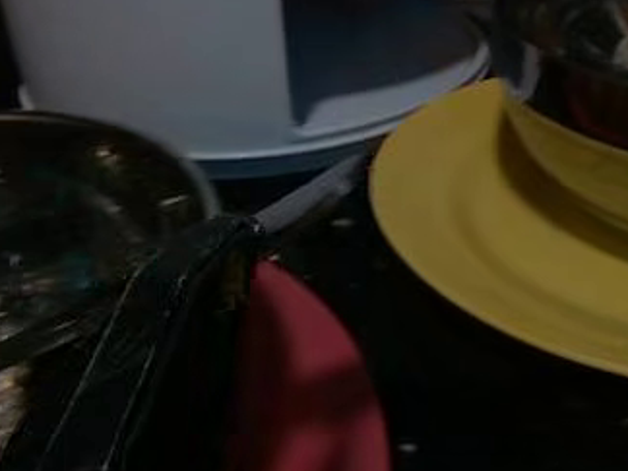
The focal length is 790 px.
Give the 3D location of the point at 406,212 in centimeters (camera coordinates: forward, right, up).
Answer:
(26.7, 3.1, 0.8)

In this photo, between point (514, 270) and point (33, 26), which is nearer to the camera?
point (514, 270)

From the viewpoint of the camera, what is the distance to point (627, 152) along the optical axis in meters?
0.213

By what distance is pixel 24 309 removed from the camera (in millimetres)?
226

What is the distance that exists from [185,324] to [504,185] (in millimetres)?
228

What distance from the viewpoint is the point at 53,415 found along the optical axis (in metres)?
0.077

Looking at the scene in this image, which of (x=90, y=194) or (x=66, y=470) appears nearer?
(x=66, y=470)

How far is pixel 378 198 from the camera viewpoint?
27.1 cm

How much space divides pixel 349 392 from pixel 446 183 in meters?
0.112

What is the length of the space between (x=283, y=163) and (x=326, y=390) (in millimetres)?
141

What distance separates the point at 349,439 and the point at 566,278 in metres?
0.100

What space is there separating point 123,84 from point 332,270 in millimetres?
118

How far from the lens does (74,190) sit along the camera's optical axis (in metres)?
0.220

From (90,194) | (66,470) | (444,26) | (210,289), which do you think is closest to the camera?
(66,470)

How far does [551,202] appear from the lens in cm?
28.6

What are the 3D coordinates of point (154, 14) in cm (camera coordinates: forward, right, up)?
(30.0, -5.9, 8.3)

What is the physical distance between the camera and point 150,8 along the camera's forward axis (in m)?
0.299

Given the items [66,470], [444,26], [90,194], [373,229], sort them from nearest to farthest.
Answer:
[66,470] → [90,194] → [373,229] → [444,26]

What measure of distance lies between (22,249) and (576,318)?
155 millimetres

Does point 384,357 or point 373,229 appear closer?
point 384,357

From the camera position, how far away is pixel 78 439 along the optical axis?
0.239 ft

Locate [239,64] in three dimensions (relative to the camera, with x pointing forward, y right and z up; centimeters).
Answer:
(30.6, -2.8, 6.6)

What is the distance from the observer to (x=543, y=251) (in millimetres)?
263
